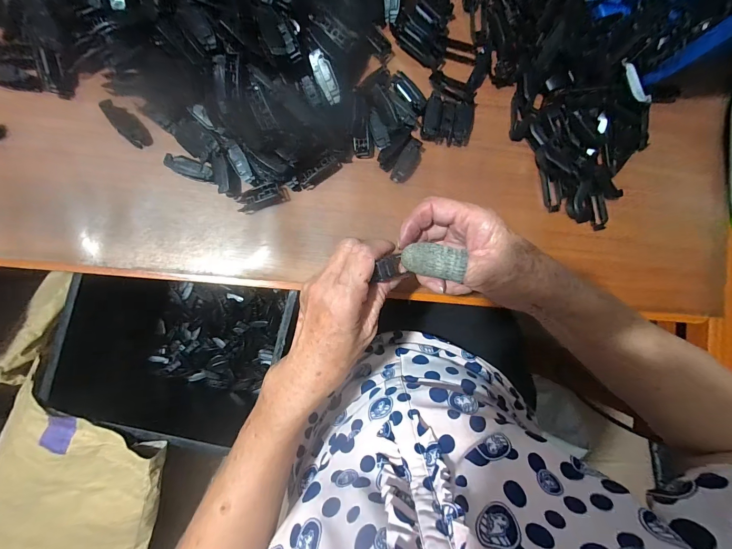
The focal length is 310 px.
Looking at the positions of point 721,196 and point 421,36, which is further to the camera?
point 721,196

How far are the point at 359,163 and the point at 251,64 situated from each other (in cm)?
13.8

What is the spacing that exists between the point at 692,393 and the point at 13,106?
2.210ft

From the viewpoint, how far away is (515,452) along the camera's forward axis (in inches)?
10.29

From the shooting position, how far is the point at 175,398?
32.78 inches

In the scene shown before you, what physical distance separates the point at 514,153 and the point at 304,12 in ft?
0.896

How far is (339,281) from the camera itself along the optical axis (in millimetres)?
229

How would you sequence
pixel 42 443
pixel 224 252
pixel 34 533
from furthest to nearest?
pixel 34 533 > pixel 42 443 > pixel 224 252

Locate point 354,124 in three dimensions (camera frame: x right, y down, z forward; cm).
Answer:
(-1.3, -15.9, 33.1)

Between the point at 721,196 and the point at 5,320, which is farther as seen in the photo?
the point at 5,320

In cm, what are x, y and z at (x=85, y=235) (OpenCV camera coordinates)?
(-29.6, -4.1, 32.9)

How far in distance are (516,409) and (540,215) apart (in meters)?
0.244

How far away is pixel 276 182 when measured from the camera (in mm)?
326

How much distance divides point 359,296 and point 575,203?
0.299 metres

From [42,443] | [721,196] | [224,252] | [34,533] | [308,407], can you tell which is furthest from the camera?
[34,533]

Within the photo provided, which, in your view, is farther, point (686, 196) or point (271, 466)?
point (686, 196)

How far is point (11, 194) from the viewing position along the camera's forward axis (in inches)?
12.83

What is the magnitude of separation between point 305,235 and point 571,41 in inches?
14.62

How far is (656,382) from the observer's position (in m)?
0.236

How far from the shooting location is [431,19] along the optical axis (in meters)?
0.348

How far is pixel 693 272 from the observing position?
0.390 meters

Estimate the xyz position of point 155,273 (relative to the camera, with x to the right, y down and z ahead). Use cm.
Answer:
(-22.4, -0.1, 33.1)

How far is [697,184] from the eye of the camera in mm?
390
